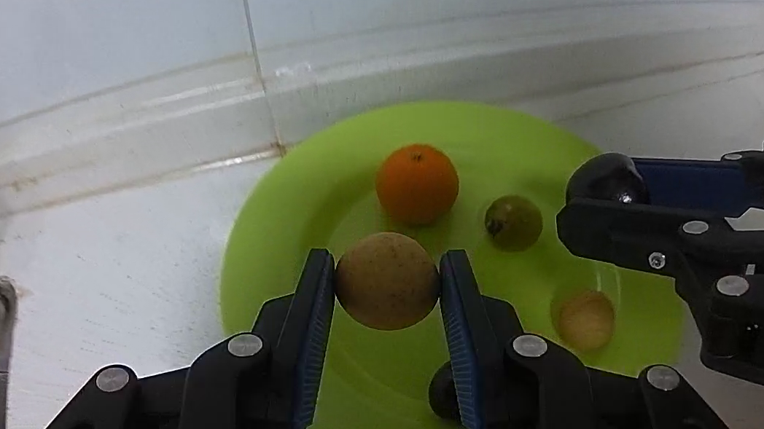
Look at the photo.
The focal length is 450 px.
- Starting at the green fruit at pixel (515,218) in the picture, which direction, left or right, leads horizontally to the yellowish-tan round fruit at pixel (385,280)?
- left
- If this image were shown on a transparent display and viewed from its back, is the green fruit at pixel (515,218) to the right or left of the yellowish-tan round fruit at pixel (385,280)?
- left
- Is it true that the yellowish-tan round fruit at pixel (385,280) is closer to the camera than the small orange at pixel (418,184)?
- yes
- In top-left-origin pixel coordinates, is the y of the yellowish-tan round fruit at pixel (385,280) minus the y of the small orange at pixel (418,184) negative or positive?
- positive
